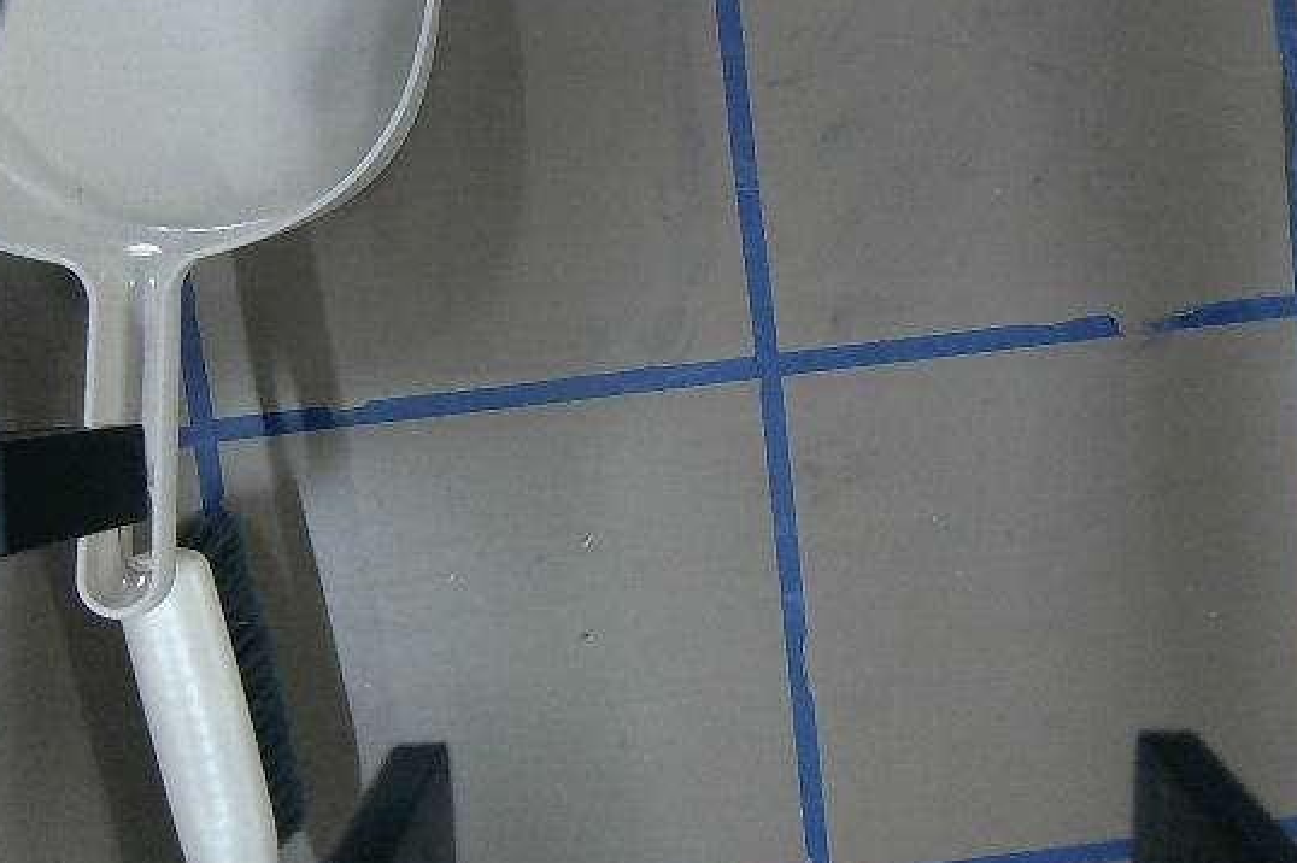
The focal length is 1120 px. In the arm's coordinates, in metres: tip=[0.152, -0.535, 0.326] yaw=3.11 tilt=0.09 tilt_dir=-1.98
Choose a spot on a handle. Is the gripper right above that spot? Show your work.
Handle: pixel (179, 642)
Spot straight below the gripper: (716, 481)
Offset right in the picture ≈ -0.211 m
Offset up in the picture ≈ -0.050 m
Picture right, in the arm's axes = (cos(yaw), sin(yaw)) = (cos(3.11), sin(3.11)) = (-1.000, 0.032)
Picture up, in the arm's axes = (-sin(yaw), cos(yaw)) = (-0.032, -1.000)
Move = offset right · picture right + offset up · picture up = -0.211 · (-1.000, 0.032) + (-0.050) · (-0.032, -1.000) = (0.213, 0.043) m
New position = tip + move = (0.152, -0.535) + (0.213, 0.043) = (0.365, -0.492) m
Length of the move = √(0.213² + 0.043²) = 0.217 m
Lined up (within 0.02 m)? 0.217 ≥ 0.02, so no
